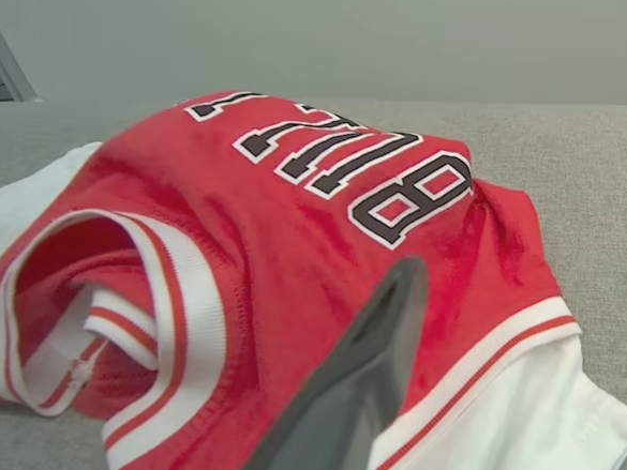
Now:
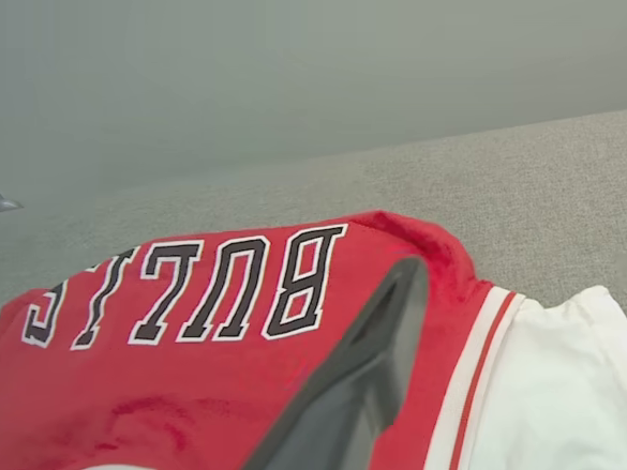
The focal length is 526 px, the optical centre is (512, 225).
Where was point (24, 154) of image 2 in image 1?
[66, 51]
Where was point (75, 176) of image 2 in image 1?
[115, 83]
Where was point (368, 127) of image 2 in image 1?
[431, 84]
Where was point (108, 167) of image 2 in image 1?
[152, 79]
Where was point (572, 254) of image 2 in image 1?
out of view
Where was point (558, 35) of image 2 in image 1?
out of view
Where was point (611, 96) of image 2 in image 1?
out of view
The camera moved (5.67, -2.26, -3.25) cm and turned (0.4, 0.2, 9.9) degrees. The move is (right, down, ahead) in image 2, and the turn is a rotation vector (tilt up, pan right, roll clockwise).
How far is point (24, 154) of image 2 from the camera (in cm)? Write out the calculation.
In image 1: (66, 51)
Lens distortion: too large to triangulate
Depth by eye ≈ 72.1 cm
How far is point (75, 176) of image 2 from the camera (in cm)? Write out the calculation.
In image 1: (115, 83)
Lens distortion: too large to triangulate
Depth by eye ≈ 74.1 cm
